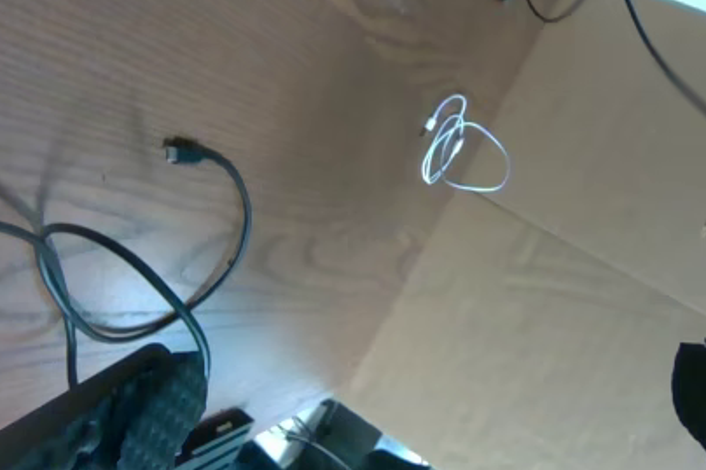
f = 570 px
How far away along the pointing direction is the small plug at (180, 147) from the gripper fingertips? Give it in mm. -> approximately 236 millimetres
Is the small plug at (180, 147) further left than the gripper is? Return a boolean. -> true
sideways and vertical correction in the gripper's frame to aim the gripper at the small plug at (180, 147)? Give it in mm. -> left: 151 millimetres; down: 67 millimetres
